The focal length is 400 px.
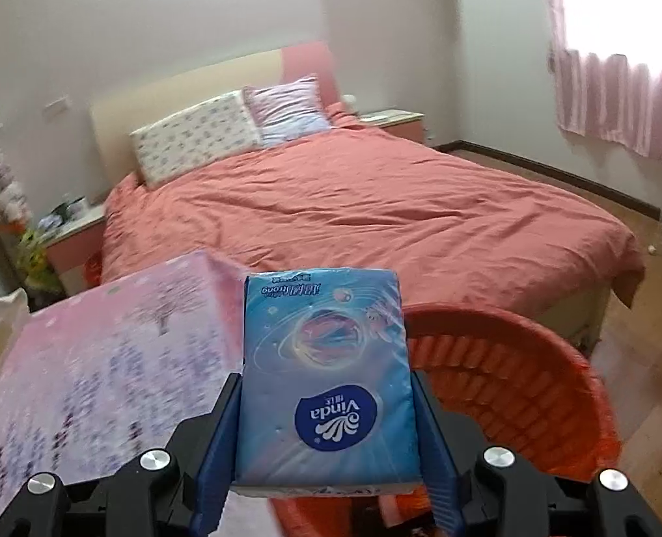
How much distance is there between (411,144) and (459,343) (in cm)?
155.2

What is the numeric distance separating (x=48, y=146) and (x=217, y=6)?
50.85 inches

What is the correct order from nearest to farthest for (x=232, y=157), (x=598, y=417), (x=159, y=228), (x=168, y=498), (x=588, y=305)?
(x=168, y=498) → (x=598, y=417) → (x=588, y=305) → (x=159, y=228) → (x=232, y=157)

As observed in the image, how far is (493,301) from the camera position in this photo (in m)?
0.755

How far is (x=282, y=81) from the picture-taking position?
2229mm

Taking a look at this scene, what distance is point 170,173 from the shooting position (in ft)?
6.348

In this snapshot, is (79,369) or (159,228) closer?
(79,369)

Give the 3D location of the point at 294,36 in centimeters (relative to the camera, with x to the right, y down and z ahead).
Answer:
(-22.7, -147.3, 223.1)

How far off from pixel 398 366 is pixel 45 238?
7.561ft

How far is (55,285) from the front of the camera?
1976 millimetres

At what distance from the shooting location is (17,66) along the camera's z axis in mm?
1557

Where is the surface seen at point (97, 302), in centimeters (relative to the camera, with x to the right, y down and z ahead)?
(-32.5, 4.5, 49.3)

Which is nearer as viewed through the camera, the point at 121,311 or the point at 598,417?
the point at 598,417

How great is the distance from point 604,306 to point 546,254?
461 millimetres

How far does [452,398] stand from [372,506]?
16.2 cm

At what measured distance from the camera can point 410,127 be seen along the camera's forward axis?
2.419 meters

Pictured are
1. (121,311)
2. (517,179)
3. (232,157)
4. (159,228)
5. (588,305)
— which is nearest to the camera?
(121,311)

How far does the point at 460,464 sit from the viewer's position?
74 millimetres

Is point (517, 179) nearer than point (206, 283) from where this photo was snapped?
No

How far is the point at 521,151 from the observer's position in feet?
8.484

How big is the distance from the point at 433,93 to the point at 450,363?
2.899 metres

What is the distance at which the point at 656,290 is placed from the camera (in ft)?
4.259

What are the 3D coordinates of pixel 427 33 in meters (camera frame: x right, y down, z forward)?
(0.726, -1.773, 2.589)
